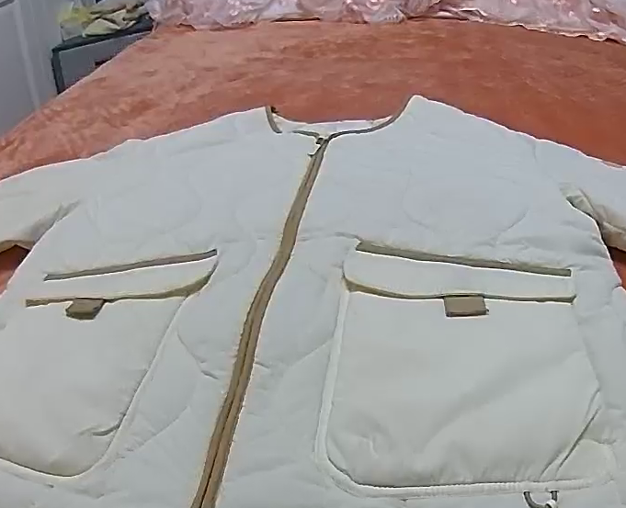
point (150,183) range from camera ... 0.578 m
point (323,268) depth estimate ... 0.416 m
point (353,103) observed depth ... 0.793 m
nearest pick (point (80,228), point (449,418)) ... point (449,418)
estimated depth of point (572,154) ... 0.567 m
estimated 3D distance, point (80,228) to point (150,183) ... 0.091 m
